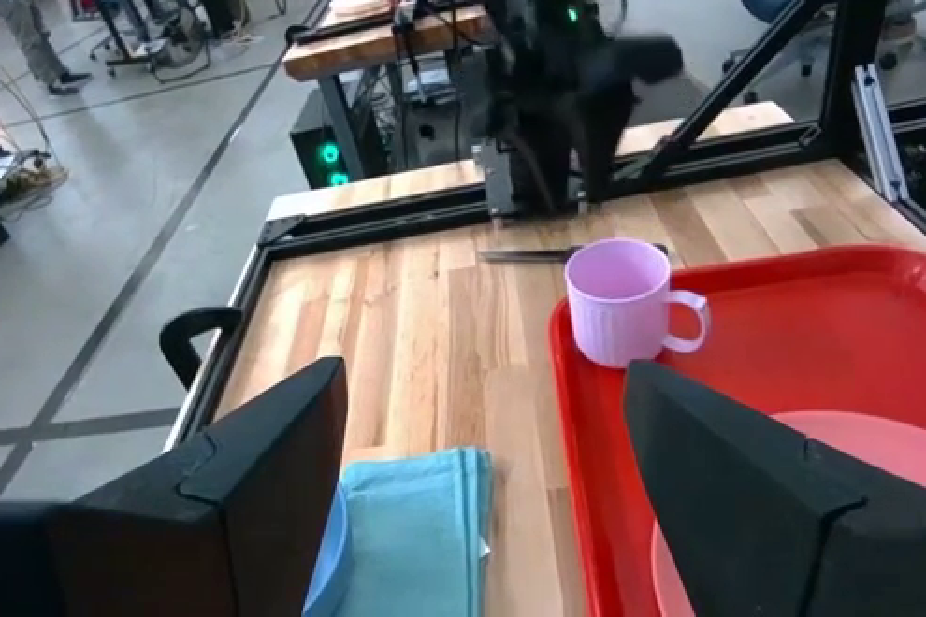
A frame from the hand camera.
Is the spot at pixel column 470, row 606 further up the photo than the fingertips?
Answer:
Nope.
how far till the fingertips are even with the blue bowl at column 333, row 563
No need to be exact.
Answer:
Approx. 8 inches.
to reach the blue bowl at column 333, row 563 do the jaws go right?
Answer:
nope
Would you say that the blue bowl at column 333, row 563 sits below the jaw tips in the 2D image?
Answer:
Yep.
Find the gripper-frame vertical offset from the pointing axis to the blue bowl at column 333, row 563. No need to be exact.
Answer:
10 inches down.
